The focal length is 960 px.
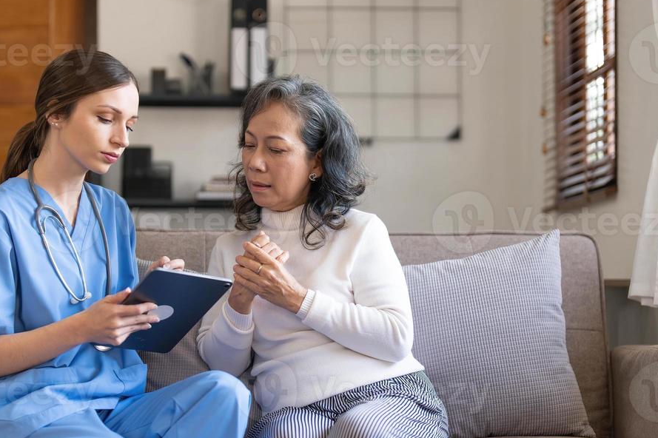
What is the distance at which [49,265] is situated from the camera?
166 centimetres

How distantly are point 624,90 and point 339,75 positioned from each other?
1.43 meters

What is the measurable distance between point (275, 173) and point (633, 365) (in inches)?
32.3

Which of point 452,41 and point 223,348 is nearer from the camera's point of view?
point 223,348

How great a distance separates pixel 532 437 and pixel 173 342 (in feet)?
2.42

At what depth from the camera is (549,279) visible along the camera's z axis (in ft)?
6.78

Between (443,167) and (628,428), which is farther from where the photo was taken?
(443,167)

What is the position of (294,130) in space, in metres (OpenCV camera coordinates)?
(-0.07, -0.17, 1.88)

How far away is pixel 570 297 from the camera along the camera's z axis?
215cm

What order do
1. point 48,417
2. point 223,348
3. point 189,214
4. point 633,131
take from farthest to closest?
point 189,214, point 633,131, point 223,348, point 48,417

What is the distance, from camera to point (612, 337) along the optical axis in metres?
2.77

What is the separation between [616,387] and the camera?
2.04m

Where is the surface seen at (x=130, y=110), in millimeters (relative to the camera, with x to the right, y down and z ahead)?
(-364, -199, 1765)

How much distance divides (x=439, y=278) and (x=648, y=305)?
1.82 ft

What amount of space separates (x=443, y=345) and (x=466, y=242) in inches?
12.1

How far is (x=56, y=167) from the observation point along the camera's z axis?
5.73 ft

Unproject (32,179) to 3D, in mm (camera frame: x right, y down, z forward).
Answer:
(-537, -72, 1737)

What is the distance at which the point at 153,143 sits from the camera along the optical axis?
4021 millimetres

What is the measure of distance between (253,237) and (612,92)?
1606 millimetres

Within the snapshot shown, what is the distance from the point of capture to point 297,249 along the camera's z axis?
1.88 meters

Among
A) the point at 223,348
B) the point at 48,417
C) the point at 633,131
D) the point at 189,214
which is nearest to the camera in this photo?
the point at 48,417

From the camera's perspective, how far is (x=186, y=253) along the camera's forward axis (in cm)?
213

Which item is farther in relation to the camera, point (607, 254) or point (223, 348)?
point (607, 254)
